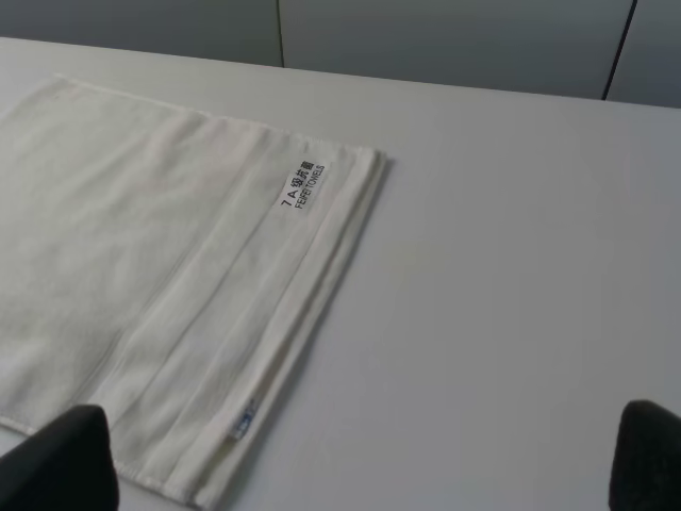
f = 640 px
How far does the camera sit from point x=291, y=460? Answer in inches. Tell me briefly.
Close to 15.3 inches.
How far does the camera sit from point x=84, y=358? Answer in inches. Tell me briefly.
Close to 17.1 inches.
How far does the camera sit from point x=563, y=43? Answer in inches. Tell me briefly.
Close to 27.6 inches.
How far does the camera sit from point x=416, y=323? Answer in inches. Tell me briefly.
Close to 17.9 inches.
